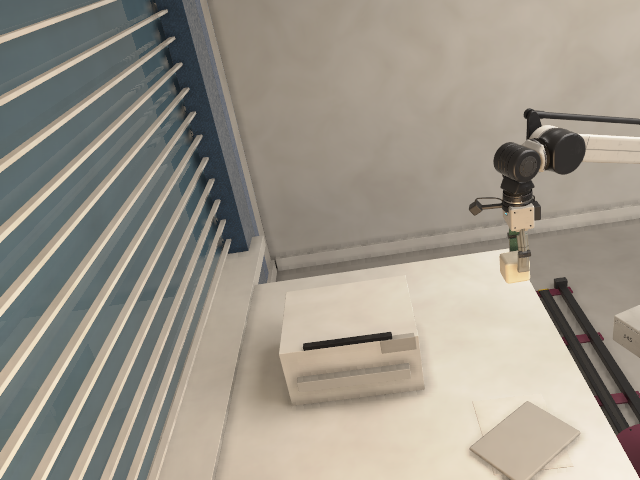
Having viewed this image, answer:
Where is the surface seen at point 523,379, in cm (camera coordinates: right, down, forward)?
(64.8, 44.4, 191.2)

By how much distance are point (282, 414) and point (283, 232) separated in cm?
235.5

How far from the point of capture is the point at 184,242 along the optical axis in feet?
7.377

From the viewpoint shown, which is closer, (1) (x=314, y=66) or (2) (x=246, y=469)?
(2) (x=246, y=469)

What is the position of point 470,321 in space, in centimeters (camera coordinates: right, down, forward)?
(55.6, 30.1, 221.8)

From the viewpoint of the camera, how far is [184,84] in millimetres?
2604

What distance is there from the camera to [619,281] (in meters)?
3.525

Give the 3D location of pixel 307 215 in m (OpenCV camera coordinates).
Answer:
(-0.087, -0.170, 4.166)

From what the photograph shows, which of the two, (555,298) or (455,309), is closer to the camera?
(455,309)

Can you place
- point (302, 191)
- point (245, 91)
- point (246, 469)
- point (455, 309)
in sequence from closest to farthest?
point (246, 469) → point (455, 309) → point (245, 91) → point (302, 191)

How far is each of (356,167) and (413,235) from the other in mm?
656

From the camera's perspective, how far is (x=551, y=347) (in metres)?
2.019

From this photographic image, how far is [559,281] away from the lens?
11.565 ft

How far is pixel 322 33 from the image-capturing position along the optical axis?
11.804 ft

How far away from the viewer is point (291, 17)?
11.673ft

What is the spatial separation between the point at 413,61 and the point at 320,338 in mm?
2312

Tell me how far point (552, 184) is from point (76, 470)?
139.38 inches

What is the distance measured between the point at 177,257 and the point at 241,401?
55.4 cm

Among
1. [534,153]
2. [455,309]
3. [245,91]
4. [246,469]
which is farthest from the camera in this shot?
[245,91]

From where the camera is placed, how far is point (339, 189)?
4071mm

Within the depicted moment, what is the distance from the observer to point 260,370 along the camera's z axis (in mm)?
2182

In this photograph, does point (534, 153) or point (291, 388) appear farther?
point (291, 388)

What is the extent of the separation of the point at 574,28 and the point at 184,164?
255.2 cm
